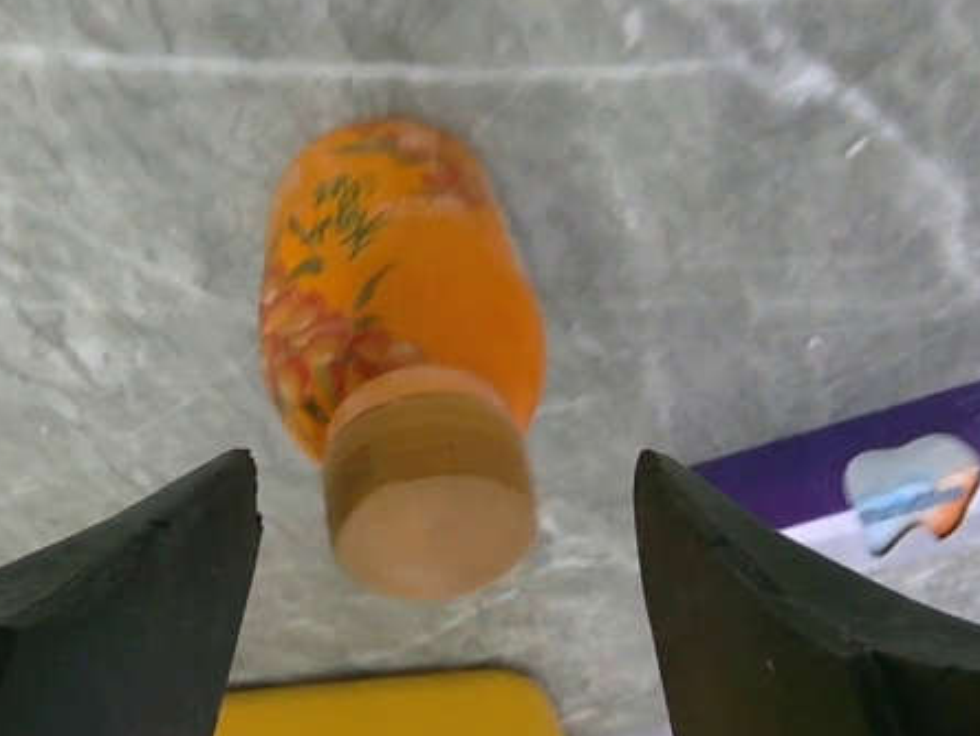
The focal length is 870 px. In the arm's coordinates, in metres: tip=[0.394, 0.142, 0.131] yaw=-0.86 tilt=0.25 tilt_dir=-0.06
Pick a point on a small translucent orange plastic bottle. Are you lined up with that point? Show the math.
Small translucent orange plastic bottle: at (397, 309)
Spot straight below the gripper: (441, 461)
Error right in the image ≈ -0.004 m
Error up in the image ≈ 0.009 m
Image right, in the arm's axes = (cos(yaw), sin(yaw)) = (cos(-0.86), sin(-0.86)) = (0.652, -0.758)
Image up, in the arm's axes = (-sin(yaw), cos(yaw)) = (0.758, 0.652)
Move = error right × image right + error up × image up = -0.004 × (0.652, -0.758) + 0.009 × (0.758, 0.652) = (0.004, 0.009) m
Goal = tip + move = (0.394, 0.142) + (0.004, 0.009) = (0.398, 0.151) m
Length of the move = √(0.004² + 0.009²) = 0.010 m
Lined up (within 0.02 m)? 0.010 < 0.02, so yes
